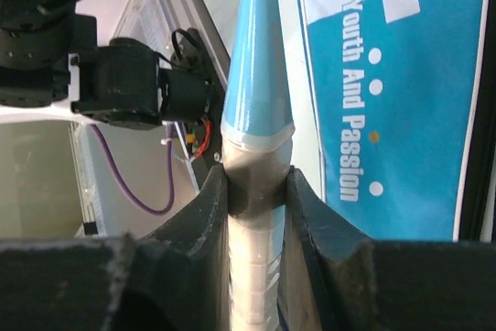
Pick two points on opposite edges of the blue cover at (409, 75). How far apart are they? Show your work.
Physical size ~ 13.5 cm
Edge pixels: (310, 75), (478, 75)
Apparent size = 478 - 310 = 168 px
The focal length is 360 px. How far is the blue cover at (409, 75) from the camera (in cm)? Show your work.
Distance = focal length * physical size / apparent size = 360 * 13.5 / 168 = 28.9 cm
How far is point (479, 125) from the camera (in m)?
0.223
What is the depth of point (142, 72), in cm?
36.0
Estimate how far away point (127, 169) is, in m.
0.639
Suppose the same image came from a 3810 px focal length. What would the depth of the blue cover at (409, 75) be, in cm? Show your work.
Distance = focal length * physical size / apparent size = 3810 * 13.5 / 168 = 306.2 cm
